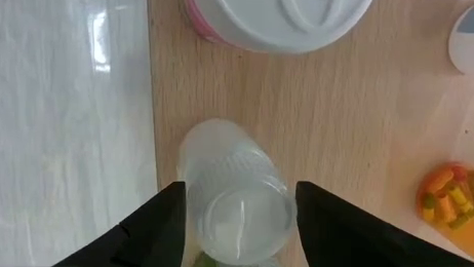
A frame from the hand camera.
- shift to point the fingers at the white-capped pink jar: 0.2 centimetres to the right, then 5.8 centimetres up
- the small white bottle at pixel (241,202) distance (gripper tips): 1.3 centimetres
